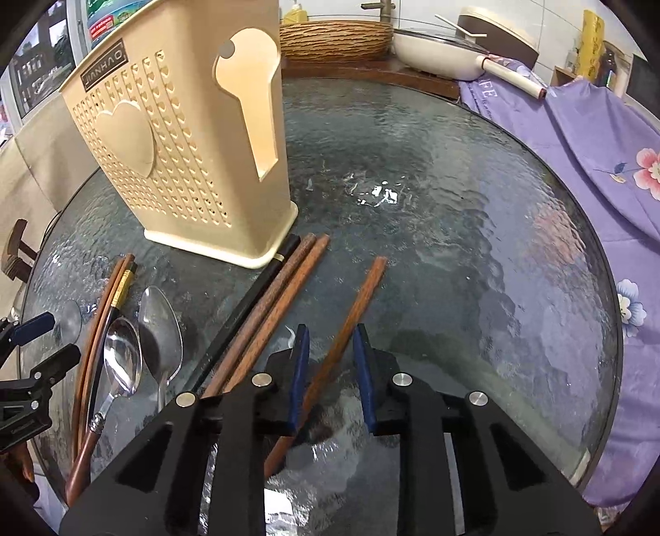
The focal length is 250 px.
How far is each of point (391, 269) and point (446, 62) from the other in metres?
0.64

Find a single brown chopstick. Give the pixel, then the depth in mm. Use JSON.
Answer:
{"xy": [359, 305], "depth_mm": 139}

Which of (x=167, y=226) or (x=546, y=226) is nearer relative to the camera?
(x=167, y=226)

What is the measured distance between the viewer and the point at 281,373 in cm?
8.4

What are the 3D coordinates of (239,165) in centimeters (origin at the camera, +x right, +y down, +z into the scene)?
(-4.2, -4.6, 10.5)

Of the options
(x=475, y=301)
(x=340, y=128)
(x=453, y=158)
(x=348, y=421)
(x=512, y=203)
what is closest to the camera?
(x=348, y=421)

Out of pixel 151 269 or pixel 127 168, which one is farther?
pixel 151 269

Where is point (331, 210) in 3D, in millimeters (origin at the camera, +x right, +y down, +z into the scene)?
(2, -42, 190)

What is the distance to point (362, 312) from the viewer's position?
0.14 metres

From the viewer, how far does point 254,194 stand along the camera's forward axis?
126mm

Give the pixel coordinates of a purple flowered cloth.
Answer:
(578, 165)

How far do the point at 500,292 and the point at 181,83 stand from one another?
207 mm

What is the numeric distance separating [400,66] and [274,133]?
71.4 centimetres

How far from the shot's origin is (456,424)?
60 mm

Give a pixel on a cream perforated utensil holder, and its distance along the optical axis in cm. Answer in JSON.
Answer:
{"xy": [173, 157], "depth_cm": 9.7}

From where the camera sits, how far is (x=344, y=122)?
0.948 feet

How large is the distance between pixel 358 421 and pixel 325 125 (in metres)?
0.31

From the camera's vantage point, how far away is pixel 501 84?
0.41m

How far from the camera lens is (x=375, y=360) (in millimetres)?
89

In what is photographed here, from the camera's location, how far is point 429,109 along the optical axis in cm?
33.1

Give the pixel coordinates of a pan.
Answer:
[437, 54]
